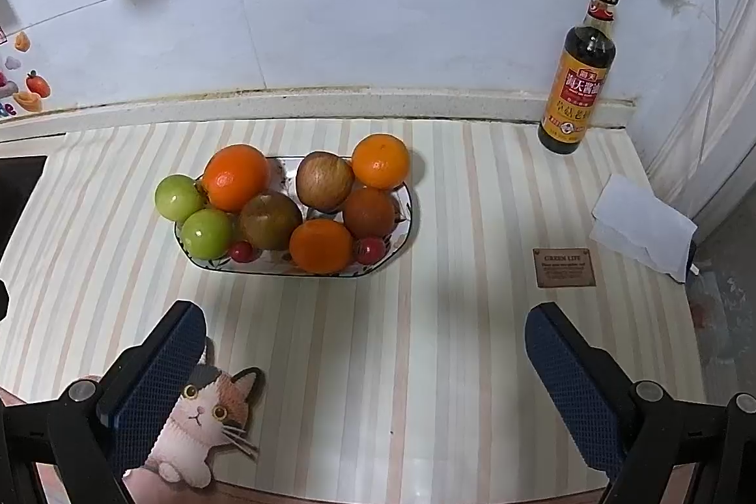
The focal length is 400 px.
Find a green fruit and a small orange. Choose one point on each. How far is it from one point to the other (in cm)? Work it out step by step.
Green fruit: pixel (176, 197), depth ~ 39.6 cm
Small orange: pixel (238, 170), depth ~ 41.1 cm
Gap in the image plane ~ 7.2 cm
Depth gap = 41.1 - 39.6 = 1.5 cm
Straight-line distance = sqrt(gap in the image plane**2 + depth gap**2) = sqrt(7.2**2 + 1.5**2) = 7.4 cm
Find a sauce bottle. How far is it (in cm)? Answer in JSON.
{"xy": [588, 53], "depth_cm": 37.1}
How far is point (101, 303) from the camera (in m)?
0.40
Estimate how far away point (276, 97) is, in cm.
52.7
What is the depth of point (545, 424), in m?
0.30
